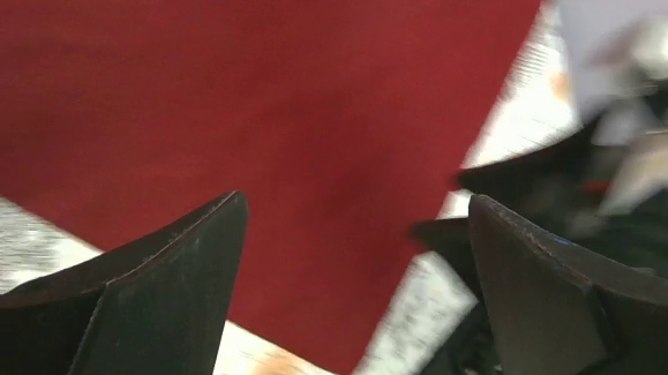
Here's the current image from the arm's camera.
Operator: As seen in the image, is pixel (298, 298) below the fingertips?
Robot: Yes.
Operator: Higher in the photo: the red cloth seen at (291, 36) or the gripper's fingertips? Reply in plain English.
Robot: The red cloth seen at (291, 36) is higher in the photo.
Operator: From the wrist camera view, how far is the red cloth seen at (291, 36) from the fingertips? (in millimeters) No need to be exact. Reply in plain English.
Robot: Around 205 millimetres to the red cloth seen at (291, 36).
